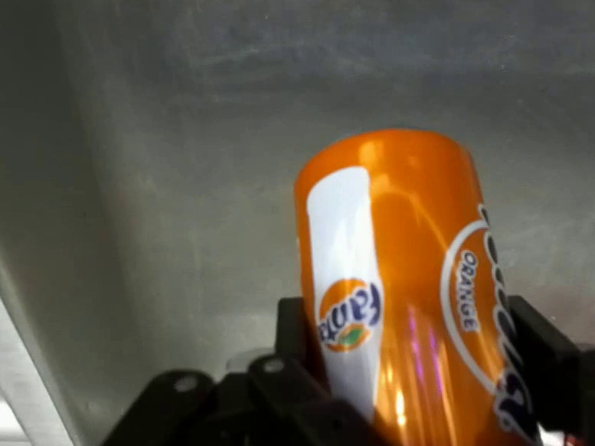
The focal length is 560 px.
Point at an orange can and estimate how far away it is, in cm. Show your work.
Pixel: (409, 236)
Opposite edges: (308, 322), (502, 277)
Span in pixels = √((502 − 308)² + (322 − 277)²) = 199 px
Physical span ≈ 5.2 cm
Depth = focal length × physical span / span in pixels = 560 × 5.2 / 199 = 14.6 cm
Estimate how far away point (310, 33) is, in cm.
26.5
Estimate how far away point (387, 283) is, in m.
0.137
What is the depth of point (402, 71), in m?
0.277
